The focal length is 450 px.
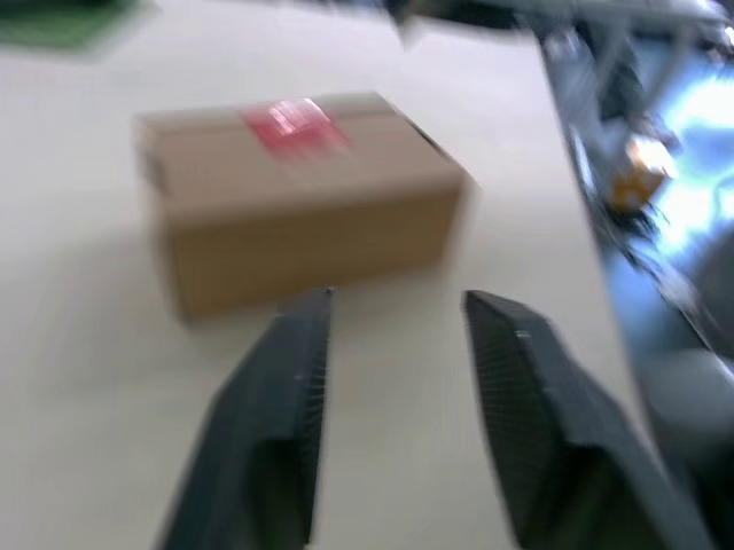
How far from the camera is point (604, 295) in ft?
0.83

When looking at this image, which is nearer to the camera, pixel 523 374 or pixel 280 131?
pixel 523 374

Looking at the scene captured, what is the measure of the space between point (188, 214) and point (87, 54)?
0.35 meters

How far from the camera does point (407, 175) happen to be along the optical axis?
0.705ft

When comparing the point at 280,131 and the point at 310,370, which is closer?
the point at 310,370

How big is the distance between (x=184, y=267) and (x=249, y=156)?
0.200 ft

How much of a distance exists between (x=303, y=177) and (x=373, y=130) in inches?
2.31

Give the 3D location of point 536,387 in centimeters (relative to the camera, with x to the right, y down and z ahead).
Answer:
(2.5, 1.6, 6.5)

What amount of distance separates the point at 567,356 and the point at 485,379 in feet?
0.07

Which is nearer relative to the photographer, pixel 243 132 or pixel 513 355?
pixel 513 355

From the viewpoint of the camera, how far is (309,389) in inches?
2.62

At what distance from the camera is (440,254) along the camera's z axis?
0.25m

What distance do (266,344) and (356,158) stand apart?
163 mm

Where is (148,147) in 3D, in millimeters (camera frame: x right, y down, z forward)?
(-102, -61, 210)

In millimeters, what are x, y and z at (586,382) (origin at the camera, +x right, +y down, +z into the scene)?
(33, 16, 68)

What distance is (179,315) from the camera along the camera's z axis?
212 millimetres

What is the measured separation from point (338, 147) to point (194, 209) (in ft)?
0.26

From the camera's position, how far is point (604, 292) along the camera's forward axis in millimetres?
255

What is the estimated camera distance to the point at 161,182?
191 mm

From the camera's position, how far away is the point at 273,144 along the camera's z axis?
0.22m

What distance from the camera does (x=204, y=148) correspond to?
0.21m
